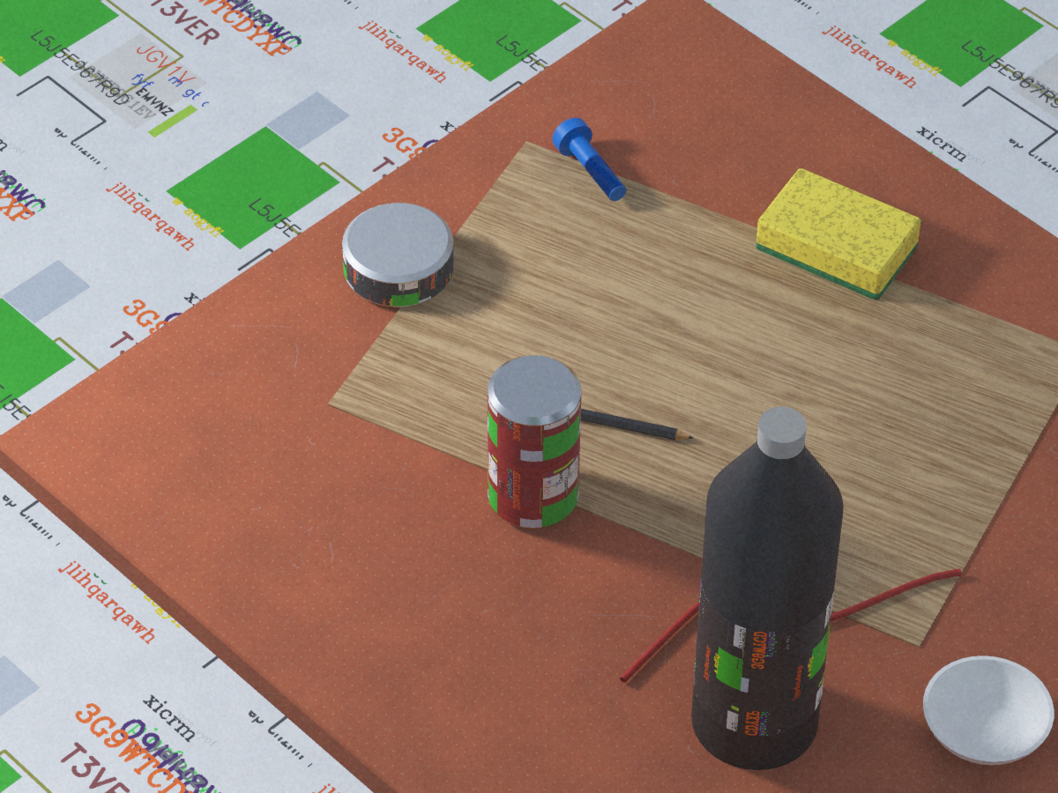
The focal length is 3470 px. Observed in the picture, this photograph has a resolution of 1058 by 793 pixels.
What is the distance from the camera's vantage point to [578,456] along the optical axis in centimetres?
248.5

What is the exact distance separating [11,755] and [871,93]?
1326mm

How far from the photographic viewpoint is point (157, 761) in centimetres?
344.8

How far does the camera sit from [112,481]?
2540 mm

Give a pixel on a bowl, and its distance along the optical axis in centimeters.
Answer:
(987, 709), 240.4 centimeters

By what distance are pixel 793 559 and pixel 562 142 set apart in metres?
0.639

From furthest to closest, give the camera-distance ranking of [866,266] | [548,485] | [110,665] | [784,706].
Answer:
1. [110,665]
2. [866,266]
3. [548,485]
4. [784,706]

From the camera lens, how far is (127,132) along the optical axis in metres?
4.036

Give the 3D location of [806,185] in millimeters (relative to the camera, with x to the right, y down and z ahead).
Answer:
(216, -164, 2698)

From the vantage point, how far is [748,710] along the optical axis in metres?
2.324

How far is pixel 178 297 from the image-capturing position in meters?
3.864

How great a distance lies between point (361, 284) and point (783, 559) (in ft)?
1.844

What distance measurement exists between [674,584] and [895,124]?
65.69 inches

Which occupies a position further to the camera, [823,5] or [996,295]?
[823,5]

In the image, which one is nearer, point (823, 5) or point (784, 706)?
point (784, 706)

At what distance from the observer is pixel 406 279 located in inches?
103.49

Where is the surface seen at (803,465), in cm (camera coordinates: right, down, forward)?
(17.3, 4.4, 218.5)

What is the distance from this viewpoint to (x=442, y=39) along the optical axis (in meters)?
4.144
